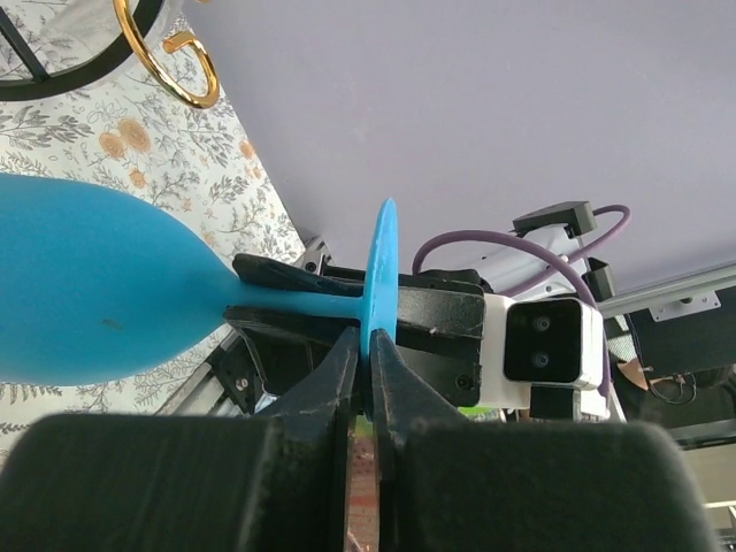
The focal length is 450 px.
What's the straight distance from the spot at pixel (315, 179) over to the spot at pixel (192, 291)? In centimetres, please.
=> 66.8 cm.
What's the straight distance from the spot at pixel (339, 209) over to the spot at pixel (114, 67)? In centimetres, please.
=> 55.9 cm.
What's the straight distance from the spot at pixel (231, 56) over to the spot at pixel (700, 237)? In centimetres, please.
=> 82.5 cm.
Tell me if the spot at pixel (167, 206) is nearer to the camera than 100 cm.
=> Yes.
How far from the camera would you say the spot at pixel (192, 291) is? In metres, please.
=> 0.153 m.
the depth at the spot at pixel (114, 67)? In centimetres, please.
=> 26.1 cm.
